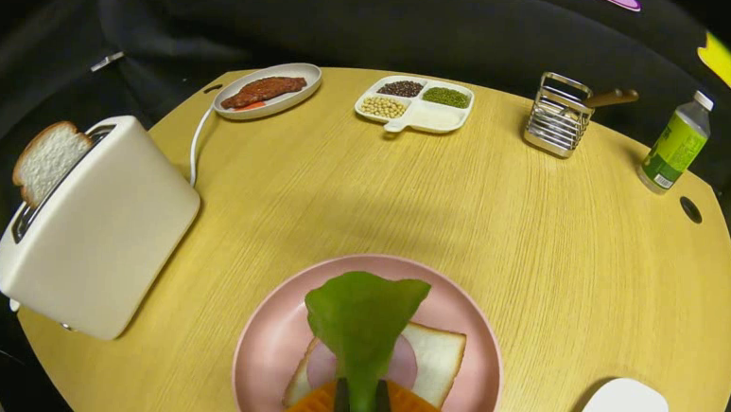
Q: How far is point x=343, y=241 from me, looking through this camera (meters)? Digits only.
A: 0.293
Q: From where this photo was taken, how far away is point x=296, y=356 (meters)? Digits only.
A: 0.209
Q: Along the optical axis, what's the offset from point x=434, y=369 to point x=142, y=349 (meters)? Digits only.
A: 0.046
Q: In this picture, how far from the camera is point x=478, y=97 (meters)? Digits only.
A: 0.474
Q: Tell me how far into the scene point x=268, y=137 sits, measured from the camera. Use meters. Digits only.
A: 0.434
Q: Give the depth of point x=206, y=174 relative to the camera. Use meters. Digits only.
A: 0.396
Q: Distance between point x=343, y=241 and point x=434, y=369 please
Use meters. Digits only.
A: 0.159
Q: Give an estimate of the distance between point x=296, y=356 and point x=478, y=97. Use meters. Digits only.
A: 0.502
